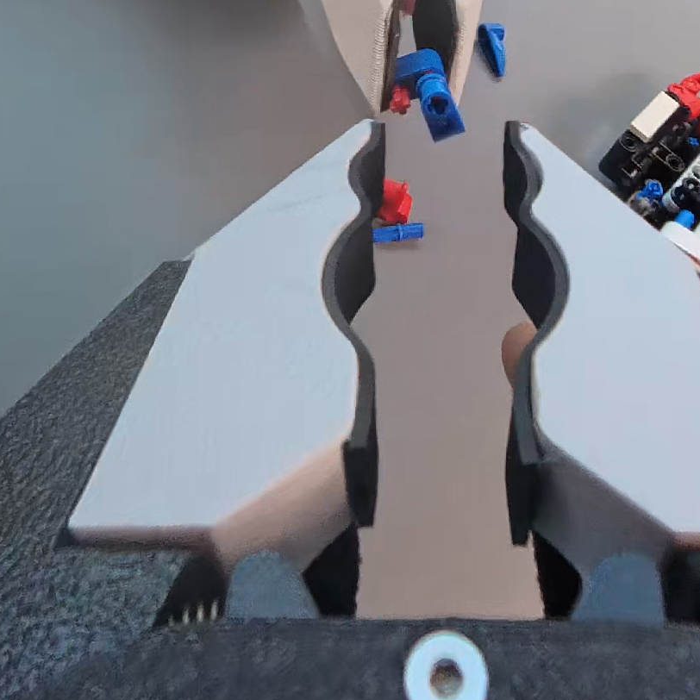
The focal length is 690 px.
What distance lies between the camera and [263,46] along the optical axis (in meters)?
0.227

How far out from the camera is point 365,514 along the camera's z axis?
0.084 m

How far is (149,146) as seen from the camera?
0.209 metres

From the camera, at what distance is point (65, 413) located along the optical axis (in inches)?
3.23

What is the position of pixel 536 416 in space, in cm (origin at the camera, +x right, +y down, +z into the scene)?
(2.0, 0.6, 7.5)

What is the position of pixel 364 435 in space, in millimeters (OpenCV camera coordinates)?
(2, 8, 77)

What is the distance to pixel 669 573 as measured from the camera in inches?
2.61

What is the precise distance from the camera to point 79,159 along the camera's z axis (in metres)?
0.204

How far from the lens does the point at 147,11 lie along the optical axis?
0.733 ft

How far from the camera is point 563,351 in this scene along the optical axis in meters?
0.081

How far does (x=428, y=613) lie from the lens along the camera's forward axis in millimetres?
184
